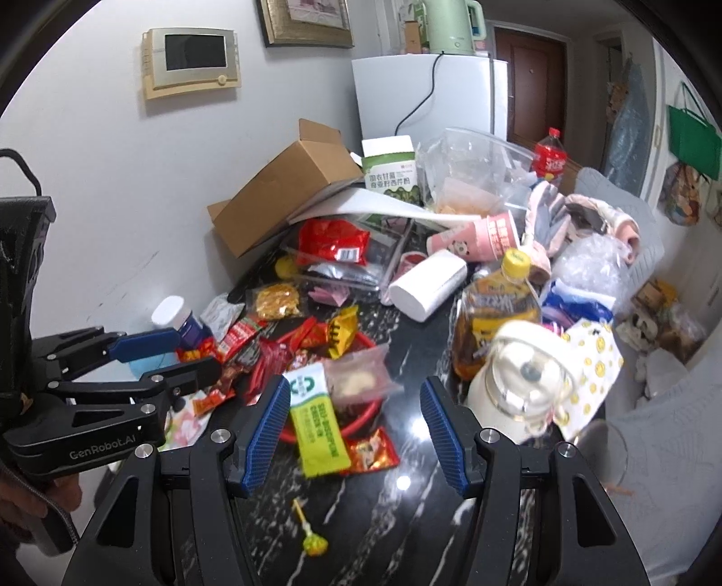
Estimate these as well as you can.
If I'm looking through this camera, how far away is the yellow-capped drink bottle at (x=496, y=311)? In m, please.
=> Around 0.268 m.
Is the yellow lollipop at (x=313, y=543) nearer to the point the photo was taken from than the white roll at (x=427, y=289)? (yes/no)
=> Yes.
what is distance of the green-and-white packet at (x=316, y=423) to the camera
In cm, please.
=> Around 28.7 cm.
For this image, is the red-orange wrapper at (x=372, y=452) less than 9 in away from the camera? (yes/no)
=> No.
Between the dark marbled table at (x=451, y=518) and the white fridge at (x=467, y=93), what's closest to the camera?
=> The dark marbled table.
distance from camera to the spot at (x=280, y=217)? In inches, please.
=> Around 16.5 in.
